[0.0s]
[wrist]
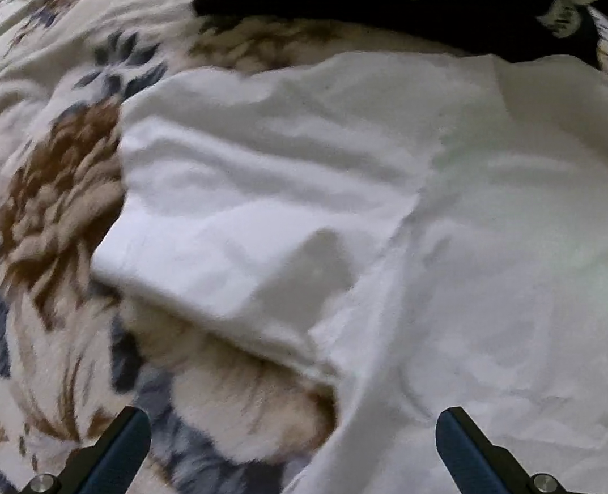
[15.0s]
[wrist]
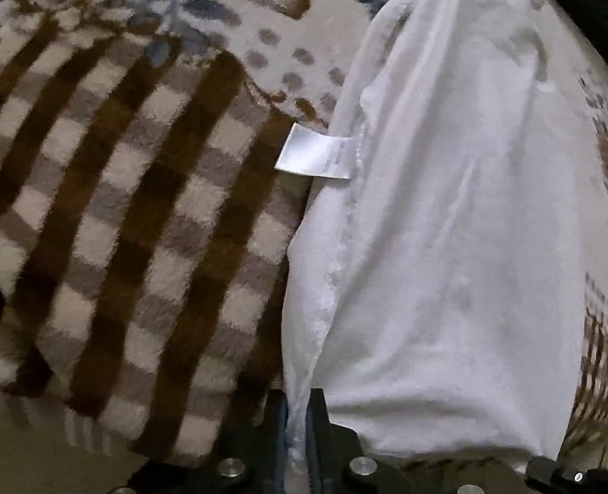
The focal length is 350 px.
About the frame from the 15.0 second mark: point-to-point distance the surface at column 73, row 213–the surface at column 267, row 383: 4.0 inches
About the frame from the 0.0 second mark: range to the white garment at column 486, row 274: 6.7 inches
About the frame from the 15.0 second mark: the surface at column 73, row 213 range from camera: 4.2 inches
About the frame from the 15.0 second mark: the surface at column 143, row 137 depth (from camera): 4.8 inches
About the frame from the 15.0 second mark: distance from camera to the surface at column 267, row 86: 5.8 inches
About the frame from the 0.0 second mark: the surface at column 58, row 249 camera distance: 7.7 inches
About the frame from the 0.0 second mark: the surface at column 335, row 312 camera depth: 6.3 inches
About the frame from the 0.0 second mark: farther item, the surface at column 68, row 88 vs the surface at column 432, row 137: the surface at column 68, row 88
